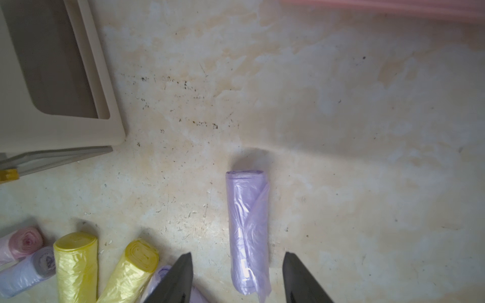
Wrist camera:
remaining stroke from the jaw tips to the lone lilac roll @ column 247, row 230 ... 4 cm
